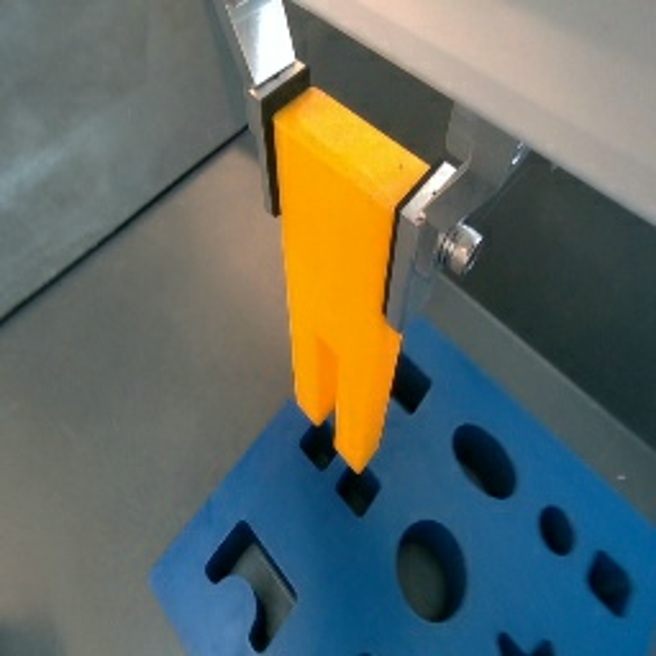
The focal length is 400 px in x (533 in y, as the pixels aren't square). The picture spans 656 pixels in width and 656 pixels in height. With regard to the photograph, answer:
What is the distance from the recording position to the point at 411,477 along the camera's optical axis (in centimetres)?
26.0

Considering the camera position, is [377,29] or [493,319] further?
[493,319]

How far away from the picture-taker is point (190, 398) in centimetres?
33.6

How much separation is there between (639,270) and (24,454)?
18.55 inches

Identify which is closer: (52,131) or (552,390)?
(552,390)

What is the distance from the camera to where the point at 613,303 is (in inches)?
11.71

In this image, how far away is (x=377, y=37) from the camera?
0.281ft

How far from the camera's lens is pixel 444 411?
0.279m

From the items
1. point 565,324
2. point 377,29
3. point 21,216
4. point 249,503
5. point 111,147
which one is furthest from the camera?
point 111,147

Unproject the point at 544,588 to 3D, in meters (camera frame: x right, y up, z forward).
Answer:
(0.131, -0.114, 0.232)

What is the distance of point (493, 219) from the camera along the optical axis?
13.33 inches

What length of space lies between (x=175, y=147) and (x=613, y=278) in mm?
428

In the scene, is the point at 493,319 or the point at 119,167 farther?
the point at 119,167

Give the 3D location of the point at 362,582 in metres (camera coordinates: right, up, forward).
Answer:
(0.025, -0.112, 0.233)

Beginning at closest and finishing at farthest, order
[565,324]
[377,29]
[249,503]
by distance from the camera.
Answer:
[377,29]
[249,503]
[565,324]

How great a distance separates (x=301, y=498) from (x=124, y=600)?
0.449ft

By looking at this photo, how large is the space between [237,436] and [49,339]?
0.191 meters

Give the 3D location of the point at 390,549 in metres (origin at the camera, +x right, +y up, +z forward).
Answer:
(0.042, -0.101, 0.241)

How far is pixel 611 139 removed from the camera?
0.063 m

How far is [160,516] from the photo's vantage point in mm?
295

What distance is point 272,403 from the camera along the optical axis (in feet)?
1.096

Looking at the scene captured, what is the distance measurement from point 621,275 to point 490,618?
0.204 metres

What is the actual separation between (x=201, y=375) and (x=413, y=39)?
0.989ft
